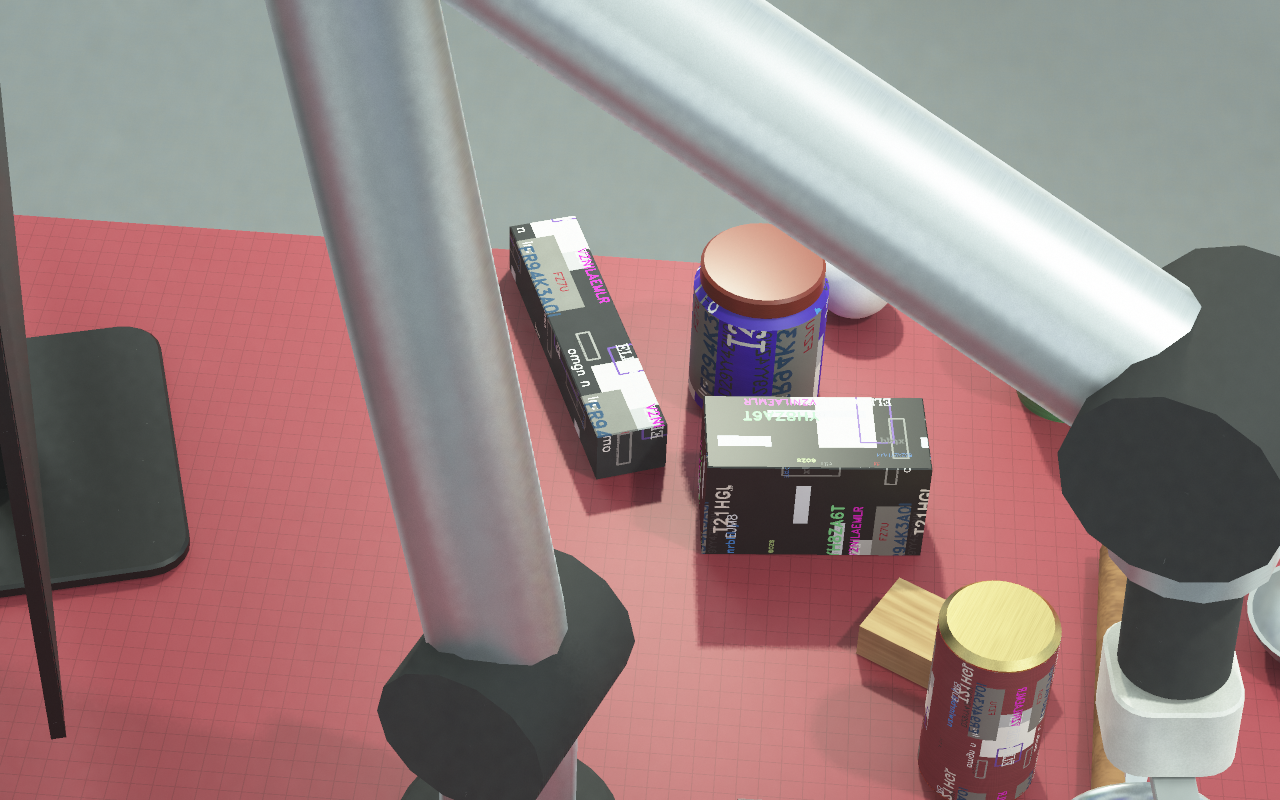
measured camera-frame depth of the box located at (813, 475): 1.7 m.
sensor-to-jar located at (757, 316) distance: 1.7 m.
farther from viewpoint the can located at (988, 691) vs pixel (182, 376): Pixel (182, 376).
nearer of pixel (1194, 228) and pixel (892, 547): Pixel (892, 547).
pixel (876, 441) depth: 1.7 m.
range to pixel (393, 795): 1.6 m.
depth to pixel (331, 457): 1.8 m.
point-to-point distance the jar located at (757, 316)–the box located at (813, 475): 0.1 m.
